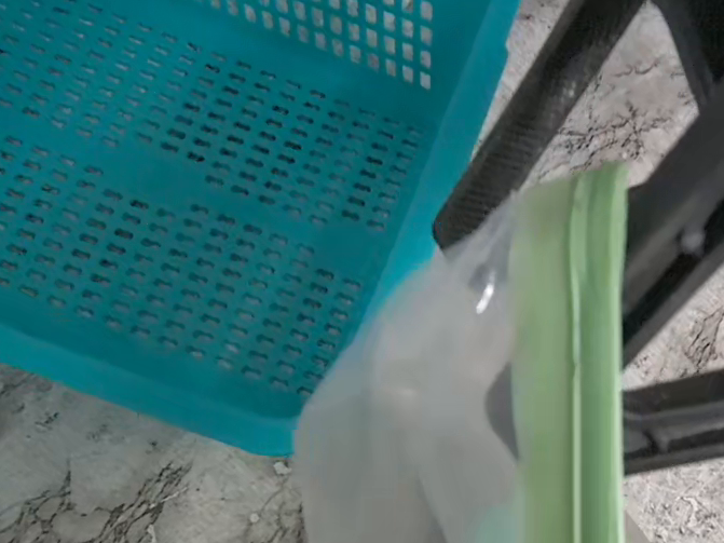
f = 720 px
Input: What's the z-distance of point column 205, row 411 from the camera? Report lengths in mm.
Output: 285 mm
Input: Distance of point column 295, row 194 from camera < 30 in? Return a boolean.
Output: true
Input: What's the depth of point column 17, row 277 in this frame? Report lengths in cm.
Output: 43.1 cm
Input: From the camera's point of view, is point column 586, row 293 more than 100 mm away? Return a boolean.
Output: false
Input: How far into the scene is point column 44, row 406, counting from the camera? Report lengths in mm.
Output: 407 mm
